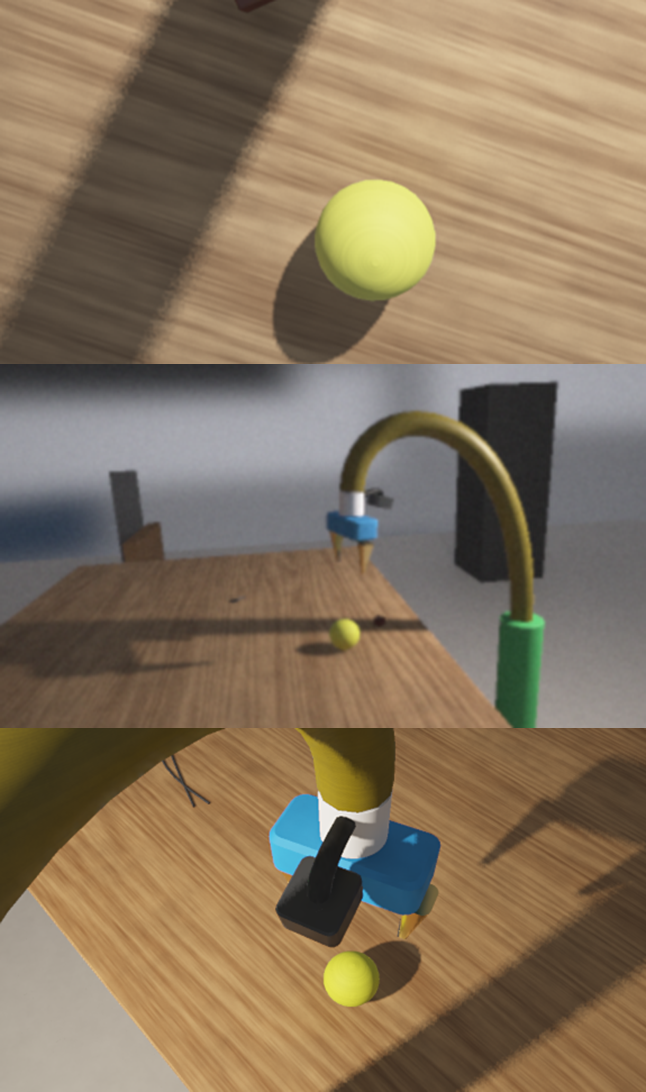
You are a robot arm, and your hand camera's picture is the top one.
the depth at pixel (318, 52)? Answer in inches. 10.7 in from the camera.
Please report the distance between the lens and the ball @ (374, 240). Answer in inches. Close to 9.1 in.
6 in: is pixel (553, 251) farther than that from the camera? Yes
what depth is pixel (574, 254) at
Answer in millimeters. Close to 287 mm.
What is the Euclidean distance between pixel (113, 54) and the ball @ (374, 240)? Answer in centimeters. roughly 17.1 cm
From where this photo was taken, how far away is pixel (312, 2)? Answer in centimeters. I'd estimate 26.7 cm.
